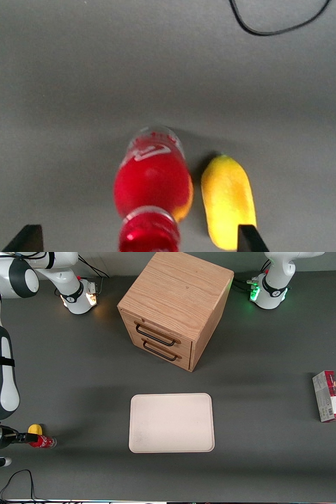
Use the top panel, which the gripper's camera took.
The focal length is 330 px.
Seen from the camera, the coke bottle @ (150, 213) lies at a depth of 154 mm.
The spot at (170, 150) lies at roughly 232 mm from the camera.
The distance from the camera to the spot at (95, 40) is 303 mm.
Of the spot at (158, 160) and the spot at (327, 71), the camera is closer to the spot at (158, 160).
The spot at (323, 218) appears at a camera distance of 336 mm.
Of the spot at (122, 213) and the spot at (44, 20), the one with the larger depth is the spot at (44, 20).
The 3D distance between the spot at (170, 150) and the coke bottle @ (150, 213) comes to 82 mm.
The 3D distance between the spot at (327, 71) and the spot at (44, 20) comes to 269 mm.
